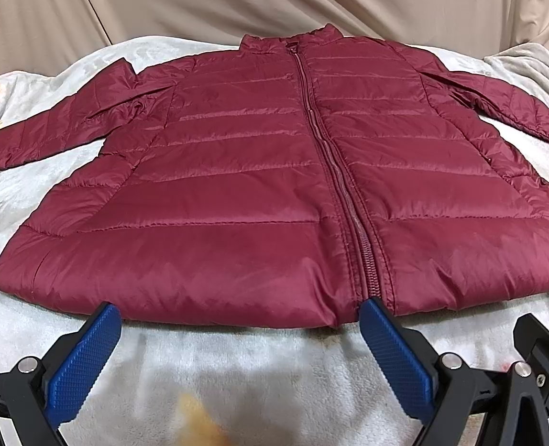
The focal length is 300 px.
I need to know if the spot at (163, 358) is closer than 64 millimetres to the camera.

no

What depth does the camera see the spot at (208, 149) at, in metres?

0.239 metres

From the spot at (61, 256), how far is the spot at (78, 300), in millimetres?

34 millimetres

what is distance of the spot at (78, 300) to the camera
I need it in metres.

0.132 metres

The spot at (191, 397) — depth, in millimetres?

120 millimetres

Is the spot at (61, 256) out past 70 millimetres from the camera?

yes

